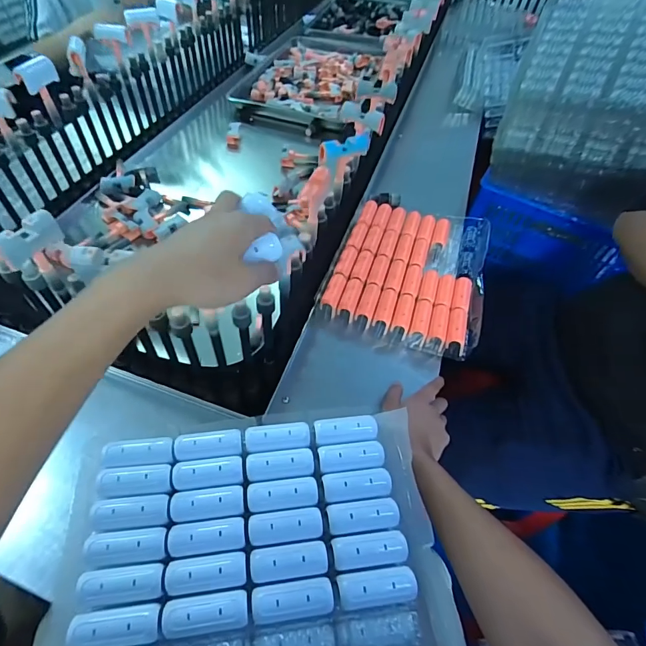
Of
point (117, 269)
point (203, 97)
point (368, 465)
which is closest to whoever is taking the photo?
point (117, 269)

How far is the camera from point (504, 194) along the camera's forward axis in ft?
3.631

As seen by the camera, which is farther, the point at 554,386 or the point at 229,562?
the point at 554,386

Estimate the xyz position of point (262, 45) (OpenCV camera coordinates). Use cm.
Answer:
(-24.3, -109.6, 150.1)

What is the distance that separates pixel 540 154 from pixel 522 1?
1654 millimetres

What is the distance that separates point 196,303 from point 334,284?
45.0 cm

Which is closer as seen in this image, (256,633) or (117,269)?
(117,269)

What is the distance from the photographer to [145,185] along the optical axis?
2.944ft

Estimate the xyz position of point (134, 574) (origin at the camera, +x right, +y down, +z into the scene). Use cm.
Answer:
(-18.2, 24.1, 35.8)

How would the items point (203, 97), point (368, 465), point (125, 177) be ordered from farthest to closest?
point (203, 97), point (125, 177), point (368, 465)

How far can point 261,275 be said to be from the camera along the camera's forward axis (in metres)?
0.320

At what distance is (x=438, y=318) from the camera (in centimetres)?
68.4

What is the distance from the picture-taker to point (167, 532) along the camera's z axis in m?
0.385

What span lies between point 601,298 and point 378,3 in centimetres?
191.5

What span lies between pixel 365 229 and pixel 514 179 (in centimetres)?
52.0

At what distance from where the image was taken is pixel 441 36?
5.761 ft

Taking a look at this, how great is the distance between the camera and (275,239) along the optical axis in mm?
352

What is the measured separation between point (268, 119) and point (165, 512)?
111.9 cm

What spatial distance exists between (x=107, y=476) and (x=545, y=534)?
1.296 metres

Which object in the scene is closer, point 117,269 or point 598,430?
point 117,269

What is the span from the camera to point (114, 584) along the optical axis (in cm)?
34.9

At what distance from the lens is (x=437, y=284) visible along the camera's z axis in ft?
2.419

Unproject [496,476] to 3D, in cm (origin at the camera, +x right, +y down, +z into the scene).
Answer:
(34.4, 30.7, 79.4)
